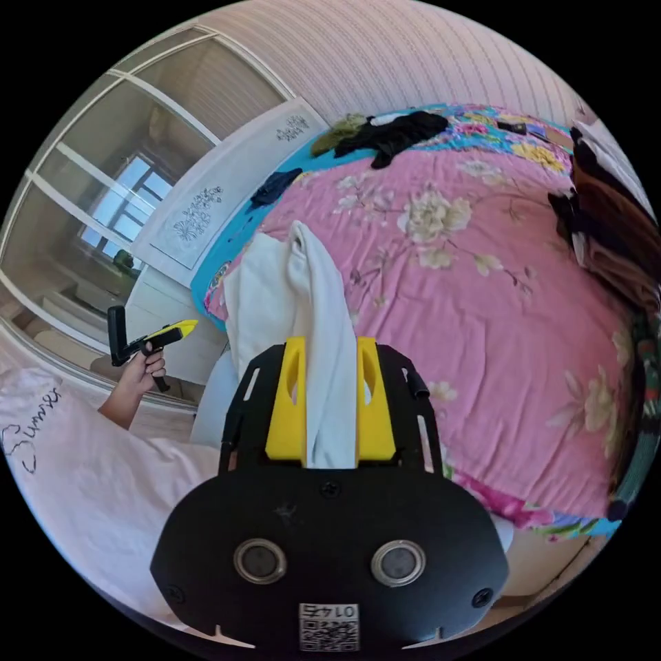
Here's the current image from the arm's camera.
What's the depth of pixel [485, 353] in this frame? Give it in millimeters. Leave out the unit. 191
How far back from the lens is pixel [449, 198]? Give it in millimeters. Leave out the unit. 290
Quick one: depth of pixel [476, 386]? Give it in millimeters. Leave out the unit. 186
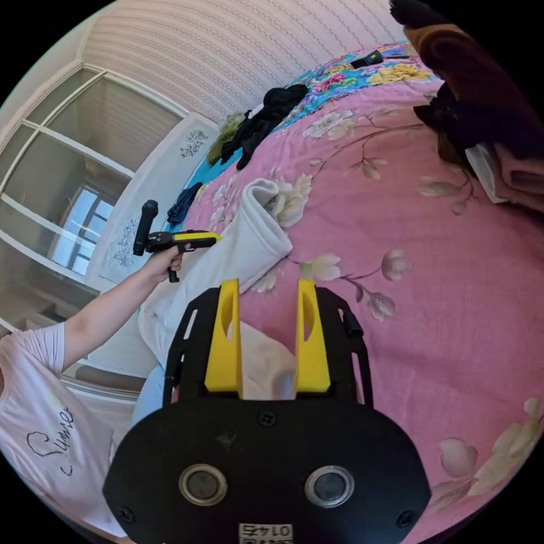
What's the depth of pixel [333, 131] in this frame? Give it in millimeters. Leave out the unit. 247
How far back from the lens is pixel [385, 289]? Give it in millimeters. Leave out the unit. 123
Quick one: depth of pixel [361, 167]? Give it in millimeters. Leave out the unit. 185
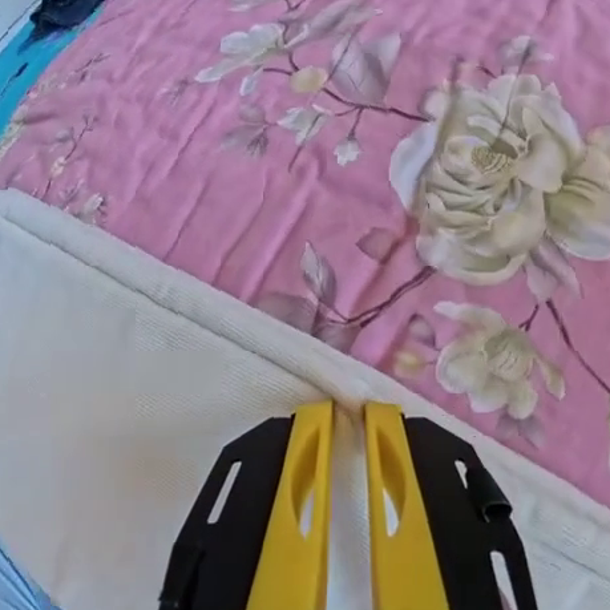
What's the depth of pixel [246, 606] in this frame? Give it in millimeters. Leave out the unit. 52
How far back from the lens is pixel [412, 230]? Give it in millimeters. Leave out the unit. 199
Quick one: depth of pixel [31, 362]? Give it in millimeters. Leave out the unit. 234
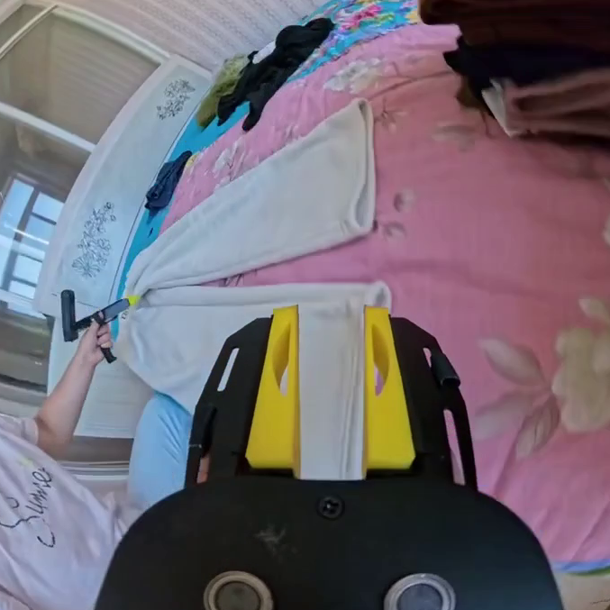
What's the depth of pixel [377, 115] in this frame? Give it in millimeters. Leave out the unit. 262
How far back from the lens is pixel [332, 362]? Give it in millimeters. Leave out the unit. 218
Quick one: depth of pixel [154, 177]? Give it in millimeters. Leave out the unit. 1104
